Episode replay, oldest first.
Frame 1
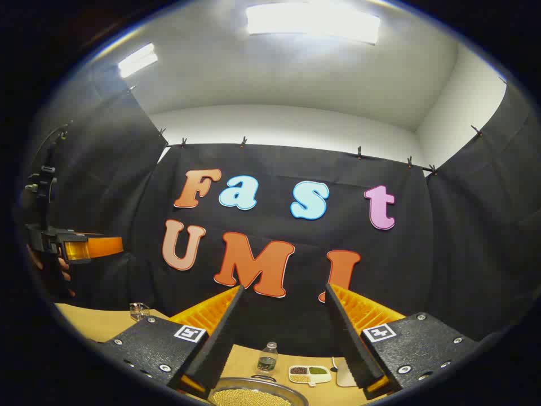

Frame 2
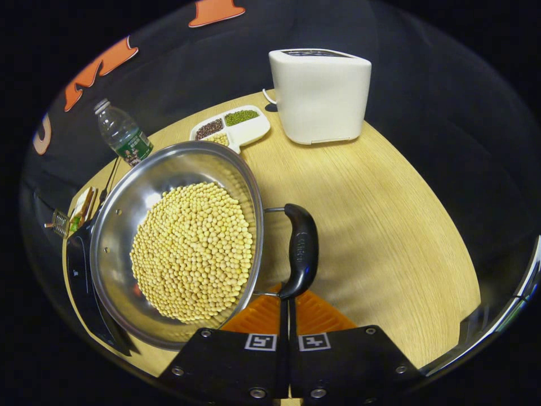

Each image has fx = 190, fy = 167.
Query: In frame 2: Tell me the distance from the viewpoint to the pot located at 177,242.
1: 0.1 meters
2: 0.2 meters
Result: 2
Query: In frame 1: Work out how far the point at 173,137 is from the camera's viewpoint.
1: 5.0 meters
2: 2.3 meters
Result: 2
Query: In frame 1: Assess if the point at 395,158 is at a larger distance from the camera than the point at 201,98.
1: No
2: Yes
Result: 1
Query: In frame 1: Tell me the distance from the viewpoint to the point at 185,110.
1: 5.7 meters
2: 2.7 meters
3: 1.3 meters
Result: 2
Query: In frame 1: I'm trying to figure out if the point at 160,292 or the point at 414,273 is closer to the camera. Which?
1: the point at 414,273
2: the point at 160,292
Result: 1
